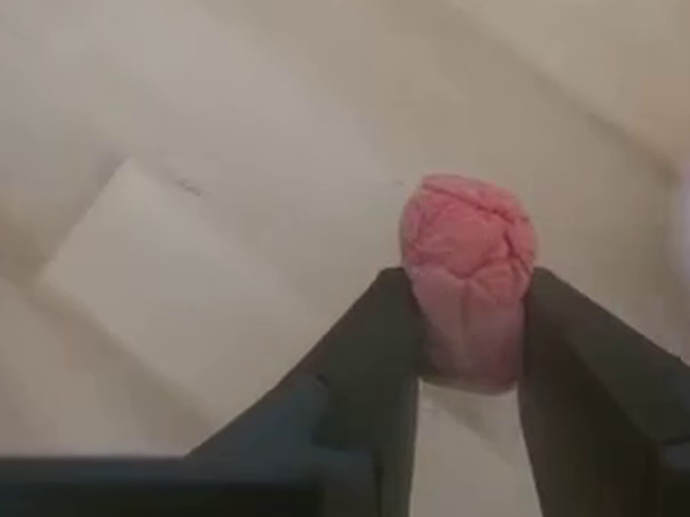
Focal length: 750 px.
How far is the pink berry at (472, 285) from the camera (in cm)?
10.2
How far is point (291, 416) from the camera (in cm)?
6.3
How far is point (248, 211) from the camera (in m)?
0.215
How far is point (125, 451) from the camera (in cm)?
20.9
